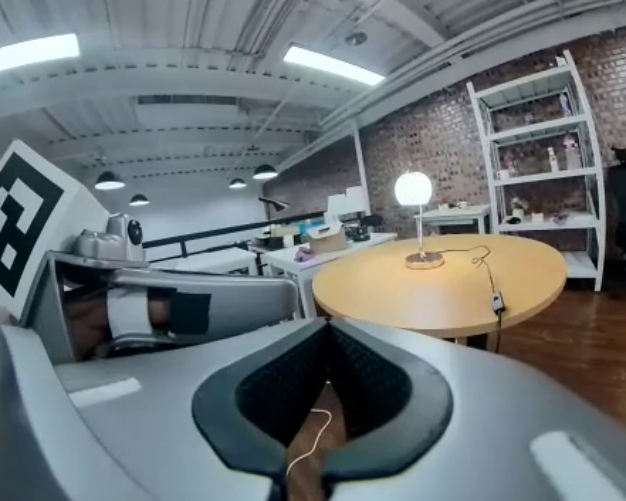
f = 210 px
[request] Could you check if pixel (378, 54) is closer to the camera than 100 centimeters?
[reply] No
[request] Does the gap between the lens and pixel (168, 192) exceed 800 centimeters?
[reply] No
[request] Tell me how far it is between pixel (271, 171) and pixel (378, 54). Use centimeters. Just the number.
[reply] 287.4
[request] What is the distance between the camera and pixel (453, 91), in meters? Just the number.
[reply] 1.920
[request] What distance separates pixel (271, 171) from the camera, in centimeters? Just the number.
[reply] 413.6
